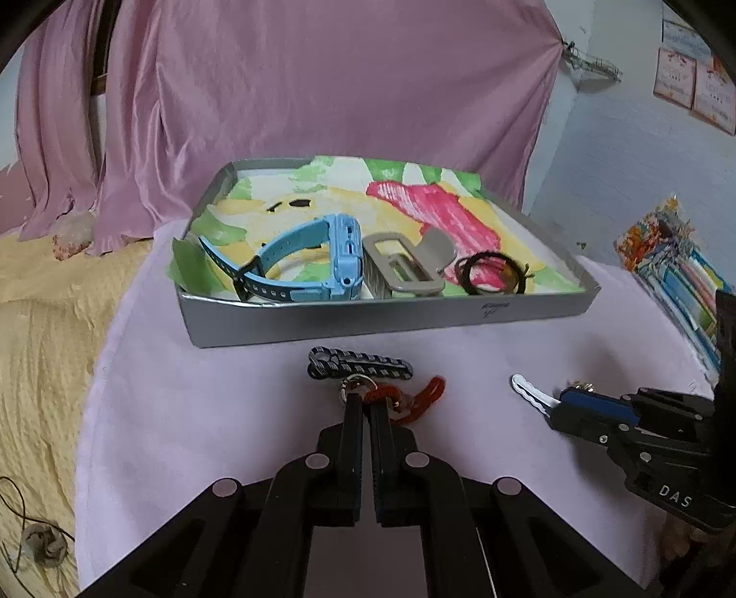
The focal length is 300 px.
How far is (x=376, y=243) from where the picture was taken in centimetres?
20.0

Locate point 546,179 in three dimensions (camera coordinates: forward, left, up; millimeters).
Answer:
(1216, -891, 626)

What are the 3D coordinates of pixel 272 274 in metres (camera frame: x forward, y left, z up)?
(0.195, 0.065, 0.017)

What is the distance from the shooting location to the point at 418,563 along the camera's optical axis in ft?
0.27

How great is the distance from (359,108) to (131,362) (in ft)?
3.08

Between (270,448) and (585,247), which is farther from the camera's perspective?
(585,247)

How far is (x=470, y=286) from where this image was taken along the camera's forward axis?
0.22 m

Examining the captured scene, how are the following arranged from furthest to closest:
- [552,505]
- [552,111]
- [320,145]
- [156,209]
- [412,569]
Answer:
[552,111], [320,145], [156,209], [552,505], [412,569]

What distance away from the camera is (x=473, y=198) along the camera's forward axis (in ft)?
1.25

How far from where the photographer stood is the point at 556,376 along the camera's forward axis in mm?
180

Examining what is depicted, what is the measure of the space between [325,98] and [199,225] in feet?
2.62

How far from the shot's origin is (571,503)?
0.352ft

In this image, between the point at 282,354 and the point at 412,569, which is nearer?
the point at 412,569

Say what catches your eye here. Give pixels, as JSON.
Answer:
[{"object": "red cord bracelet", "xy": [408, 401]}]

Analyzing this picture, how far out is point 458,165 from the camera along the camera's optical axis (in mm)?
988

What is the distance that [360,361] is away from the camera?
0.496 feet

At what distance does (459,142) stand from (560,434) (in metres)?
1.05

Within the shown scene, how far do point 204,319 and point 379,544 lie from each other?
0.425ft
